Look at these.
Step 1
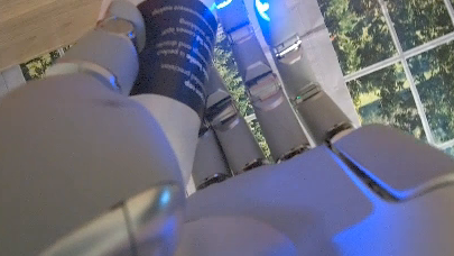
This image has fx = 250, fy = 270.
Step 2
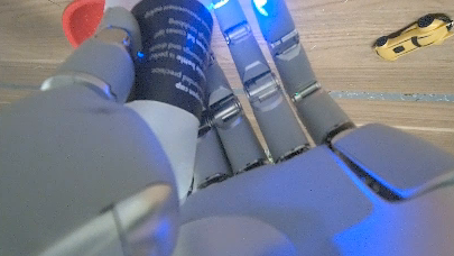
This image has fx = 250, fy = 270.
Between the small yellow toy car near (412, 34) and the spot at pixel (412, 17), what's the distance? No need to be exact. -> They're about 15 mm apart.
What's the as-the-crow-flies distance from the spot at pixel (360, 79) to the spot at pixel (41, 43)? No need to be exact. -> roughly 491 mm
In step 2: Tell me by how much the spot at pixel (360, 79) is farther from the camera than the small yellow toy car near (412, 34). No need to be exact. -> Looks like 94 mm.
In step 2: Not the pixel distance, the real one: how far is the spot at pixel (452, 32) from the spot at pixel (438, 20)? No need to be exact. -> Close to 21 mm.
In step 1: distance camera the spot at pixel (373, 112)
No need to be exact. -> 525 mm.
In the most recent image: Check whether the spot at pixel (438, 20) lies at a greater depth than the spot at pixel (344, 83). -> no
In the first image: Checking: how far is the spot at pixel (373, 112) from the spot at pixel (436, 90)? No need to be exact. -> Looks like 139 mm.
